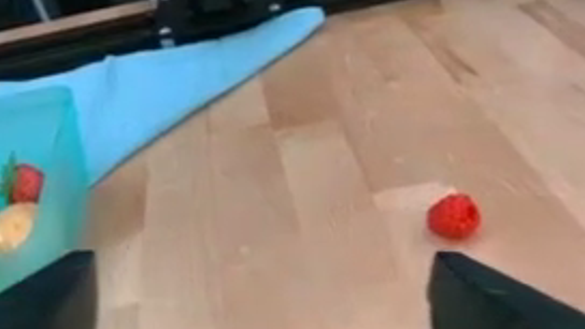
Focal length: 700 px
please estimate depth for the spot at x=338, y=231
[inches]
15.7 in

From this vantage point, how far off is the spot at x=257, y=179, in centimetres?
45.2 cm

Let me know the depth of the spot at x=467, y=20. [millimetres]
619 mm

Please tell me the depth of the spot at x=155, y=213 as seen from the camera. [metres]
0.437 m

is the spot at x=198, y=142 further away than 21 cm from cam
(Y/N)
Y

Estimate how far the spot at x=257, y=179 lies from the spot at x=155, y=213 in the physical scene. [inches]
2.7 in

